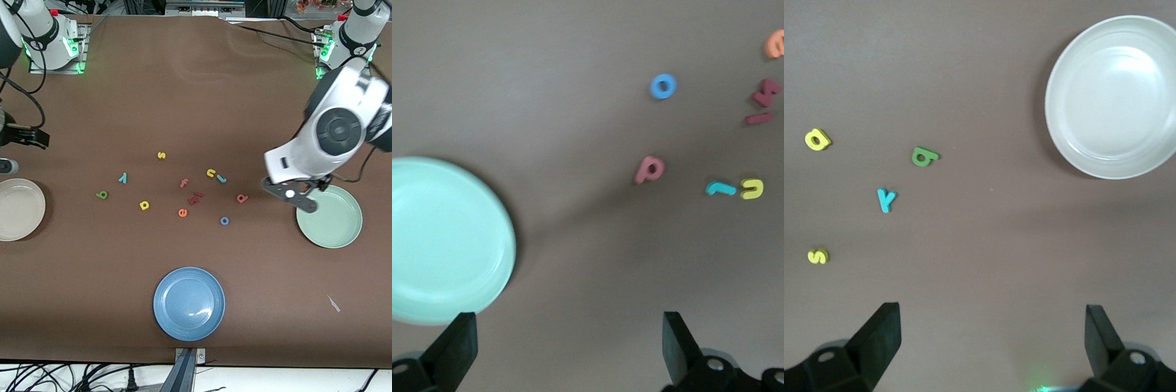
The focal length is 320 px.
Prompt: How far do I shift left or right to line up with the beige plate seen at <1122, 97>, in inches?
Response: right by 6.0

Prompt: How much should the hand move up or down, in its own frame, to line up with the beige plate seen at <1122, 97>, in inches?
Response: up by 6.3

